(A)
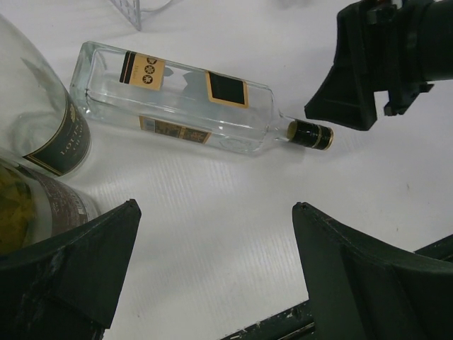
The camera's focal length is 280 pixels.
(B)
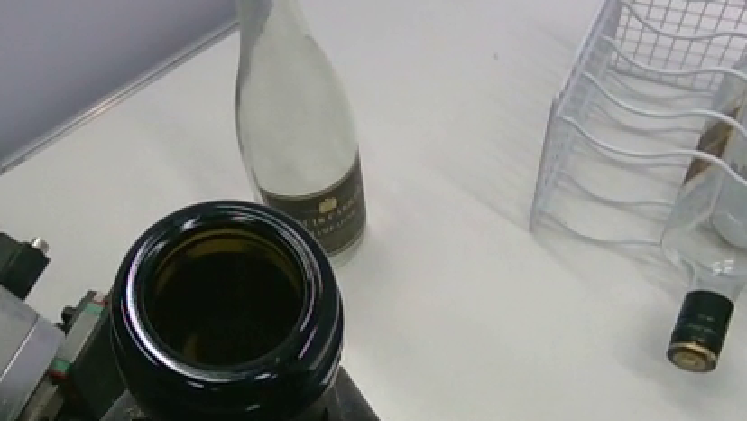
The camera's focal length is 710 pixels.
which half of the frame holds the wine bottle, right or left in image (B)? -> right
